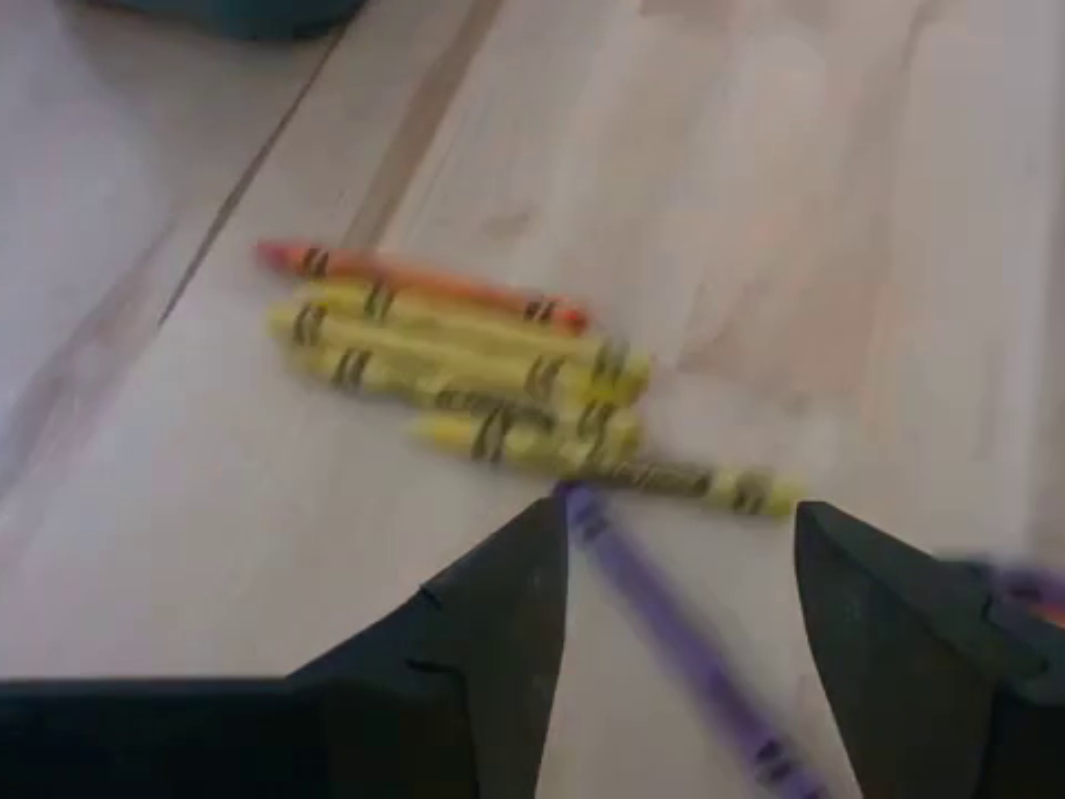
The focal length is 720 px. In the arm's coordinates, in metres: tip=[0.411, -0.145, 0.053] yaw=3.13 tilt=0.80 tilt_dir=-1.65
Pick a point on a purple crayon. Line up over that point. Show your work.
Purple crayon: at (666, 629)
Where the gripper would land: (649, 600)
Gap right in the image ≈ 0.004 m
Gap up in the image ≈ -0.006 m
Image right, in the arm's axes = (cos(yaw), sin(yaw)) = (cos(3.13), sin(3.13)) = (-1.000, 0.012)
Image up, in the arm's axes = (-sin(yaw), cos(yaw)) = (-0.012, -1.000)
Move = gap right × image right + gap up × image up = 0.004 × (-1.000, 0.012) + (-0.006) × (-0.012, -1.000) = (-0.004, 0.006) m
New position = tip + move = (0.411, -0.145) + (-0.004, 0.006) = (0.407, -0.139) m
Distance to move = √((-0.004)² + 0.006²) = 0.007 m
Lined up already (within 0.02 m)? 0.007 < 0.02, so yes
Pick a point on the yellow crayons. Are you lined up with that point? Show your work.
Yellow crayons: at (467, 365)
Where the gripper would land: (649, 600)
Gap right in the image ≈ -0.044 m
Gap up in the image ≈ 0.054 m
Image right, in the arm's axes = (cos(yaw), sin(yaw)) = (cos(3.13), sin(3.13)) = (-1.000, 0.012)
Image up, in the arm's axes = (-sin(yaw), cos(yaw)) = (-0.012, -1.000)
Move = gap right × image right + gap up × image up = -0.044 × (-1.000, 0.012) + 0.054 × (-0.012, -1.000) = (0.043, -0.055) m
New position = tip + move = (0.411, -0.145) + (0.043, -0.055) = (0.454, -0.200) m
Distance to move = √(0.043² + (-0.055)²) = 0.070 m
Lined up (within 0.02 m)? 0.070 ≥ 0.02, so no
